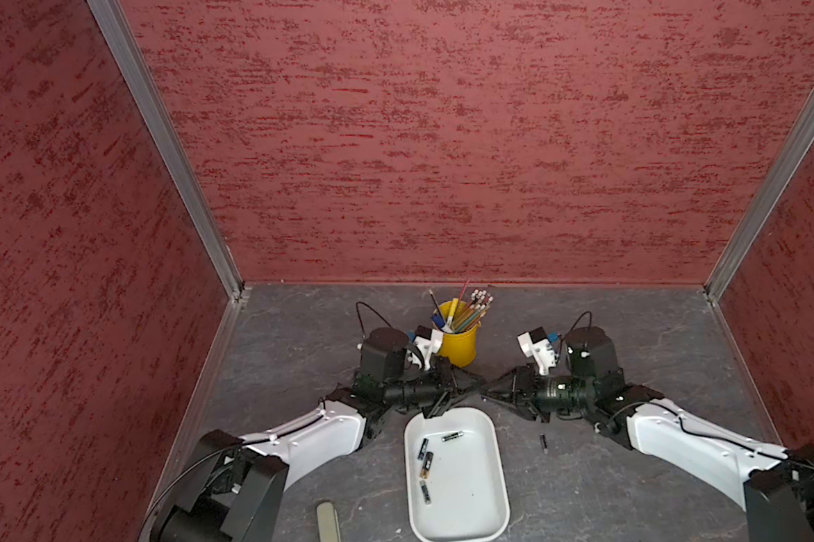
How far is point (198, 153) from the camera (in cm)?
99.8
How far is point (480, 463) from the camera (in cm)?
93.6
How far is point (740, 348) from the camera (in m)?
1.183
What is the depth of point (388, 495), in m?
0.905
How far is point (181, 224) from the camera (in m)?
1.051
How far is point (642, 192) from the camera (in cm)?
106.9
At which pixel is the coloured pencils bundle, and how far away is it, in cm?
(465, 311), 98.9 cm
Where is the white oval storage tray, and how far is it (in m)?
(453, 457), 0.944 m
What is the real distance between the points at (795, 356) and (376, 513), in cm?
86.0
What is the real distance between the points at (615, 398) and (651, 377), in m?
0.450
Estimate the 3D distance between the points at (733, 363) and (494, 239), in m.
0.609
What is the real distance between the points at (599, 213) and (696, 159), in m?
0.211
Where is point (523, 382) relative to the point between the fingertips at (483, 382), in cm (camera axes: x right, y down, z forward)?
5.9, -0.6, -6.6
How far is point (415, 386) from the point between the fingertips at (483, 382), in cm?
13.6
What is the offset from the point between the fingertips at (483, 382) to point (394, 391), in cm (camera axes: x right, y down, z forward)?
-13.9, 0.3, -9.7
